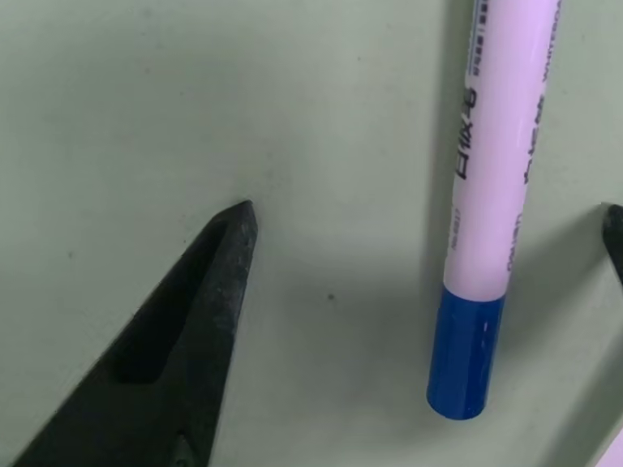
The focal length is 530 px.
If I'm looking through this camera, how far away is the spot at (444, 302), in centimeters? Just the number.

12

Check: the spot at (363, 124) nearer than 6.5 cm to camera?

no

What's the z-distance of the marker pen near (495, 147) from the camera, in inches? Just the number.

4

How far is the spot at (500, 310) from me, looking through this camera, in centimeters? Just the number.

12

